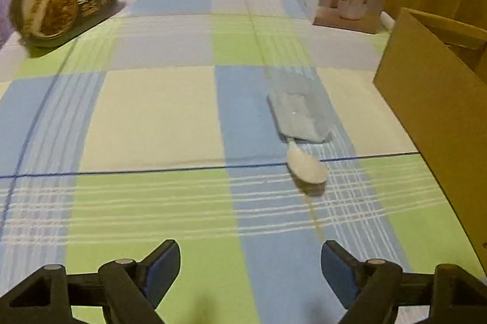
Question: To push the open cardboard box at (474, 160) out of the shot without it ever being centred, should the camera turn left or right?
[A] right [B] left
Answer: [B] left

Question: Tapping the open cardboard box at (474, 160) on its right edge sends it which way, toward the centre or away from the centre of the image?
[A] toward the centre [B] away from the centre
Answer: [A] toward the centre

